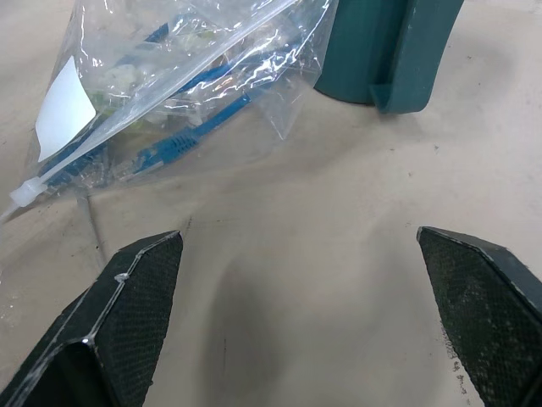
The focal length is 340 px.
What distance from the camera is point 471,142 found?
0.484ft

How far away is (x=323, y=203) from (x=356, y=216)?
13 mm

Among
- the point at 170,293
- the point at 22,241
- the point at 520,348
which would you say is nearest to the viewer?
the point at 520,348

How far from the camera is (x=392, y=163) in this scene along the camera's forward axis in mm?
143

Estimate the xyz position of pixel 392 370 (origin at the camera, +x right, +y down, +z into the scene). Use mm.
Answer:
(36, 48, 94)

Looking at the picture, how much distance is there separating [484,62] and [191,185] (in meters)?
0.171

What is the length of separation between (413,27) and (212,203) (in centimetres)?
10.4

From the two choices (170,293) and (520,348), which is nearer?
(520,348)

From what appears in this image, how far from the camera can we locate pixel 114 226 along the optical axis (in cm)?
12.9

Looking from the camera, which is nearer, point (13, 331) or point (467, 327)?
point (467, 327)

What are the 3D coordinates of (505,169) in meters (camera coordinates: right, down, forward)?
(0.100, -0.014, 0.138)

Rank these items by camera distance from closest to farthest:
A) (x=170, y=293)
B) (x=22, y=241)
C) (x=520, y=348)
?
(x=520, y=348), (x=170, y=293), (x=22, y=241)

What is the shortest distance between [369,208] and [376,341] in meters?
0.050

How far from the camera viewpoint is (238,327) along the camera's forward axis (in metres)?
0.105

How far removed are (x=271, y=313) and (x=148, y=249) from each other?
0.156ft

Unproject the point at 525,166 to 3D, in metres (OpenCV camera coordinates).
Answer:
(0.109, -0.015, 0.139)

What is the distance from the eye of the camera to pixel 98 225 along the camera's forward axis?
0.129 m

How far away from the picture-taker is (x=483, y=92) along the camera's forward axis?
167 mm

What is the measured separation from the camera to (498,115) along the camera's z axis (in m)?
0.157

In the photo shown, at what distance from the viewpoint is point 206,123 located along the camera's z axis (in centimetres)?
15.0

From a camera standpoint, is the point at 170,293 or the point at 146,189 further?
the point at 146,189

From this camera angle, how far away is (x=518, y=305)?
0.061 meters

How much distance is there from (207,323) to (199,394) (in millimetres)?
20
